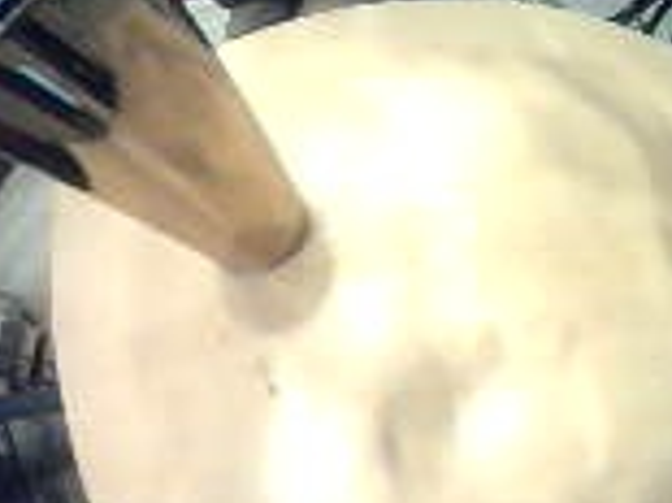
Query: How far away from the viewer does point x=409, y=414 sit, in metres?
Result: 0.254 m
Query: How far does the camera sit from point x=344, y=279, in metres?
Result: 0.305 m
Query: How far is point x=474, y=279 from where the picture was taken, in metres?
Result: 0.288 m
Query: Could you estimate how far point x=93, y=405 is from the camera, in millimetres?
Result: 308 mm
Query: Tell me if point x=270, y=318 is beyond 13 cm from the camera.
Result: Yep
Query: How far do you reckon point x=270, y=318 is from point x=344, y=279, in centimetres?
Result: 7.8 cm
